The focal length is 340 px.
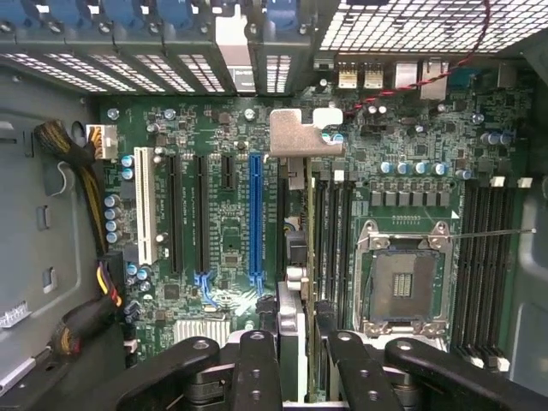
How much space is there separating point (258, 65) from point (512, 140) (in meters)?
0.207

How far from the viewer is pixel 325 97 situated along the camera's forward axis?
245 millimetres

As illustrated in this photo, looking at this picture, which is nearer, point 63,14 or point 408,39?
point 63,14

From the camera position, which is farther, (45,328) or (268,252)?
(268,252)

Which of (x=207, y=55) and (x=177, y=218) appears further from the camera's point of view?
(x=177, y=218)

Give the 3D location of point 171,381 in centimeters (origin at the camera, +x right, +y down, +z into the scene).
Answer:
(-2.7, 4.5, 8.8)

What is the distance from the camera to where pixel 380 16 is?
6.21 inches

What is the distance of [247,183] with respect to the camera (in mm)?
254

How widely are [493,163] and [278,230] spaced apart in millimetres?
171

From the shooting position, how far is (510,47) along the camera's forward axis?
0.197m

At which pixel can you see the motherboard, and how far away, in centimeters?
(215, 232), 25.9 centimeters

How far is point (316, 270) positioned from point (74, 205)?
0.179 m

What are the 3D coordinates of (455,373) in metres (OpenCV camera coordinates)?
(0.047, 0.042, 0.086)

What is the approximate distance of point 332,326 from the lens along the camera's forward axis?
0.123 metres

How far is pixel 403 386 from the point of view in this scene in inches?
3.72

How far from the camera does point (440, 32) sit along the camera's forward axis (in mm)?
176

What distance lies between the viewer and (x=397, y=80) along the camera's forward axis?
22.0 centimetres

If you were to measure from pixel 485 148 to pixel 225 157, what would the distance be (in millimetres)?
195
